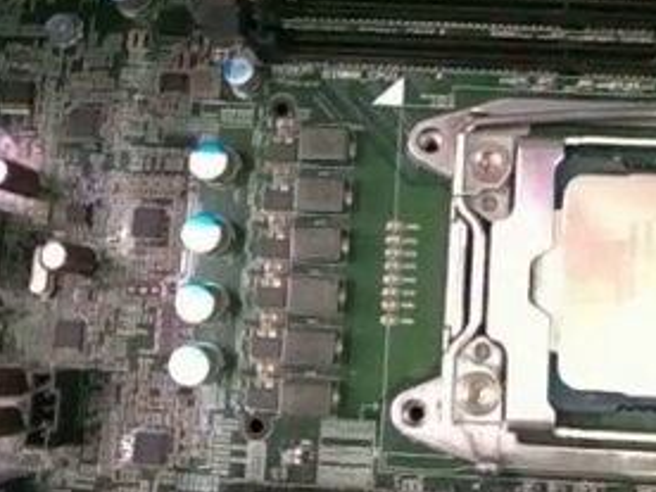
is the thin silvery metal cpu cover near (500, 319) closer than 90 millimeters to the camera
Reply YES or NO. NO
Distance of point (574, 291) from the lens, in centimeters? ~18.3 centimeters
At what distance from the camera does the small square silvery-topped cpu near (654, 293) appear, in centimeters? ~17.9 centimeters
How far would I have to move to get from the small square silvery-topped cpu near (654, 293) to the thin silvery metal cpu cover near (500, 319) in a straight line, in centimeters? ~3.1 centimeters
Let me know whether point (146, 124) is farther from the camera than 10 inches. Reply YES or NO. NO
